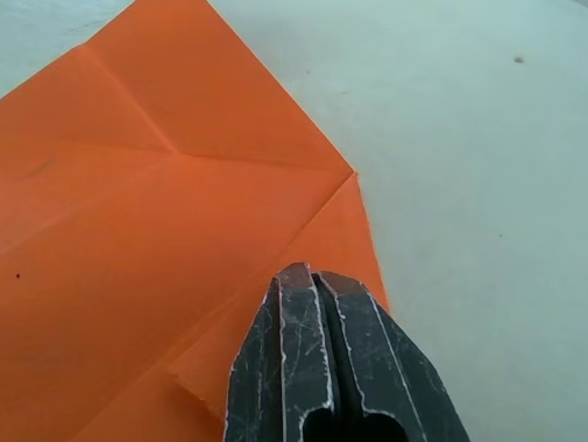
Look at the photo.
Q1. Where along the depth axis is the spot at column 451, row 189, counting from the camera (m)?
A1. 0.13 m

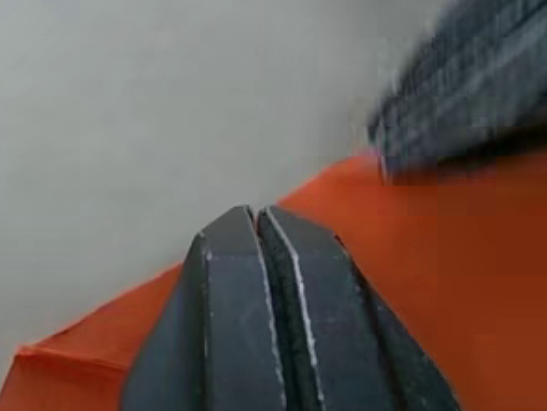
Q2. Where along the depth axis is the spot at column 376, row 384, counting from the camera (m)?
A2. 0.06 m

